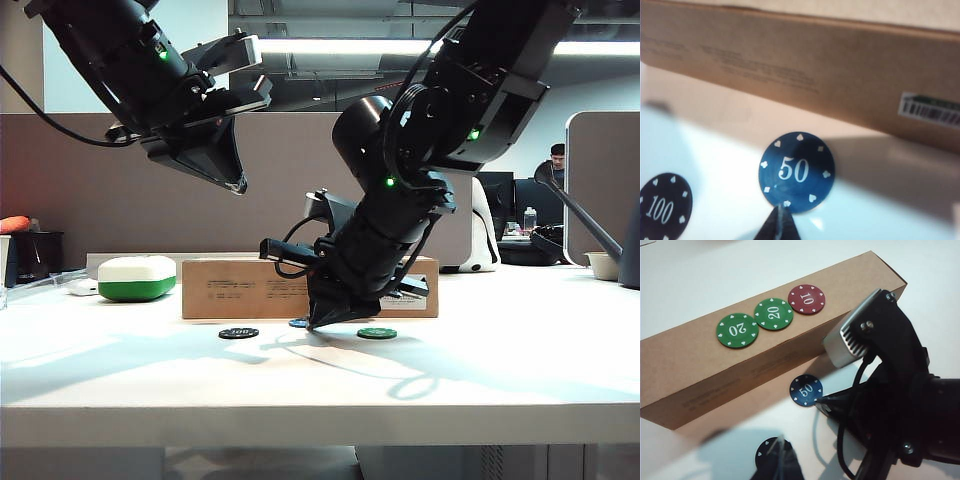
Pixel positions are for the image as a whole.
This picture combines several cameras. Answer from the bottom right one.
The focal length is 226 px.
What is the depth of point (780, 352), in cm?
22.5
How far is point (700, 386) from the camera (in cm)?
19.9
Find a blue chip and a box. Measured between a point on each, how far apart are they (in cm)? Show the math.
Blue chip: at (806, 390), depth ≈ 26.2 cm
Box: at (699, 349), depth ≈ 20.5 cm
Gap across the image ≈ 10.6 cm
Depth gap = 26.2 − 20.5 = 5.7 cm
Distance = √(gap across the image² + depth gap²) = √(10.6² + 5.7²) = 12.0 cm
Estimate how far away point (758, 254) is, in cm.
35.9
